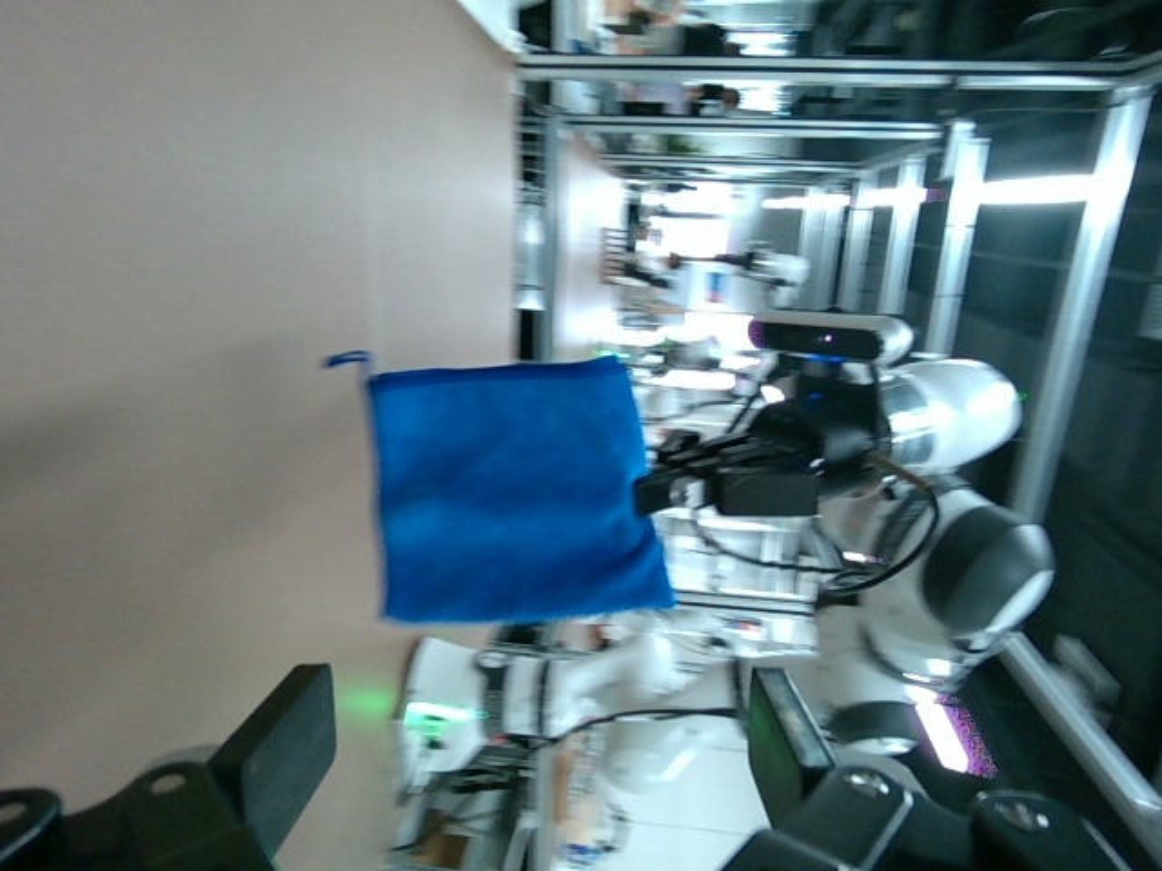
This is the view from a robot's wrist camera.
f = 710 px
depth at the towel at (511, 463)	38 cm
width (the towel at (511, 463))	14 cm
